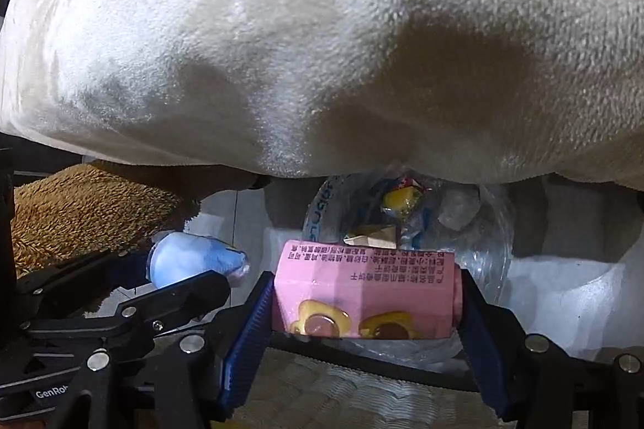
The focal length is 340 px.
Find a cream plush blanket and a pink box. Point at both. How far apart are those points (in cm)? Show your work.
Cream plush blanket: at (456, 4), depth: about 5.4 cm
Pink box: at (331, 290), depth: about 10.2 cm
Offset across the image: about 7.0 cm
Depth offset = 10.2 - 5.4 = 4.8 cm
Distance = sqrt(offset across the image^2 + depth offset^2) = sqrt(7.0^2 + 4.8^2) = 8.5 cm
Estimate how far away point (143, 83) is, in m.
0.101
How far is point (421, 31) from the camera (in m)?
0.060
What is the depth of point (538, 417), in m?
0.049
